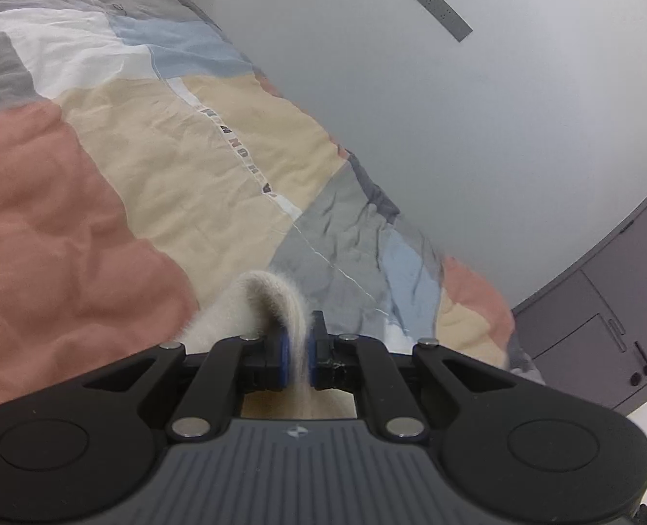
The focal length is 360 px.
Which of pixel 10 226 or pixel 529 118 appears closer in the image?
pixel 10 226

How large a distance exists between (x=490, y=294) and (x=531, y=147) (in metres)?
0.962

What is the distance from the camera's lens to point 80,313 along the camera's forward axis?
0.169 m

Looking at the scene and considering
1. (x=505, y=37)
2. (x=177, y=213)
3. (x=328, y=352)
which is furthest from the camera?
(x=505, y=37)

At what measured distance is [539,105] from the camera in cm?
122.6

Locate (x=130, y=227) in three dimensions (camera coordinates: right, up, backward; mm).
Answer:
(-138, 24, -232)

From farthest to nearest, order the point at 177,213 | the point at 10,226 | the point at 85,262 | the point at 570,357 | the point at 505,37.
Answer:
the point at 570,357
the point at 505,37
the point at 177,213
the point at 85,262
the point at 10,226

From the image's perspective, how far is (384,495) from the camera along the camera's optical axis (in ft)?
0.152

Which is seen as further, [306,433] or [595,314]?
[595,314]

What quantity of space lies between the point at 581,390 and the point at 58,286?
181.9 centimetres

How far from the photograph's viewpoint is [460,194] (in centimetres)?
151.7

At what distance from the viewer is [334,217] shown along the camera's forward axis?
51.8 cm

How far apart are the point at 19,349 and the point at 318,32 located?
1.556 meters

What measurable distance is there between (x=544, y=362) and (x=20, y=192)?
2020mm

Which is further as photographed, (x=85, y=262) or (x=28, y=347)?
(x=85, y=262)

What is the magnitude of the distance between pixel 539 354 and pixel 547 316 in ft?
0.794

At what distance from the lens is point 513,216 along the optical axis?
150.2 centimetres

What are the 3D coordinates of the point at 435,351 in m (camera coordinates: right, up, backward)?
(0.032, -0.026, -0.098)

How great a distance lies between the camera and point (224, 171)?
370mm

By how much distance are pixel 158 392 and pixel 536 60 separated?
164.2cm

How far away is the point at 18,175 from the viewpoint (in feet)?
0.519

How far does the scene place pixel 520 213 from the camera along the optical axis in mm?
1486

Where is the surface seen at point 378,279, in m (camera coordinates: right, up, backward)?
(0.074, -0.024, -0.487)
